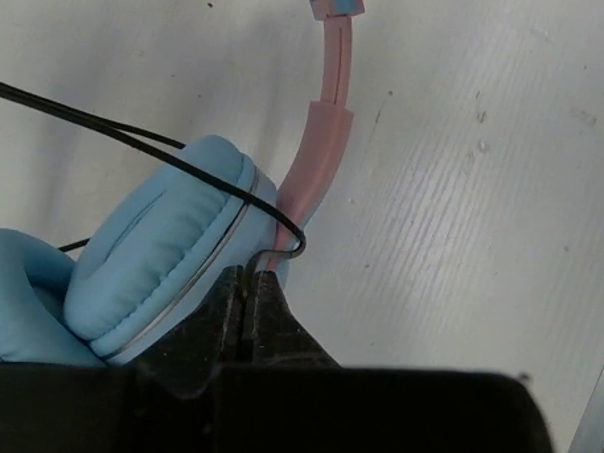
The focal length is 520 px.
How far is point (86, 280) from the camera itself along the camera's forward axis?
0.153 meters

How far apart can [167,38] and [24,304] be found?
0.577ft

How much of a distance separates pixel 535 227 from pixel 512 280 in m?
0.030

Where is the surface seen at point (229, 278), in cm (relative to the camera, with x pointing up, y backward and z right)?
(-1.3, -13.3, -1.9)

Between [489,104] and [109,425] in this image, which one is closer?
[109,425]

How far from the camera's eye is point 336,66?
18.6 centimetres

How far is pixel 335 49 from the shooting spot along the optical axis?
184mm

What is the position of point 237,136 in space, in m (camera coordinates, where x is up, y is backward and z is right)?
(0.047, -0.271, -0.034)

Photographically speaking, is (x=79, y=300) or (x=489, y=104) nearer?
(x=79, y=300)

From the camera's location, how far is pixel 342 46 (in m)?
0.184

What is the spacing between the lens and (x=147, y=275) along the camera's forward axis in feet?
0.492

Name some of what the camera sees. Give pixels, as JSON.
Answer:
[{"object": "thin black cord", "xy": [17, 97]}]

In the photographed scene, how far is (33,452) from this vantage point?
30mm

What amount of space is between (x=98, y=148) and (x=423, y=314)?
19.3 cm

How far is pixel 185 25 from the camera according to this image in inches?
10.54

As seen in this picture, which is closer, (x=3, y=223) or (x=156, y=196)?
(x=156, y=196)

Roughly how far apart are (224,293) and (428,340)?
0.184m

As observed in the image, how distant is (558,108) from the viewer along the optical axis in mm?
273
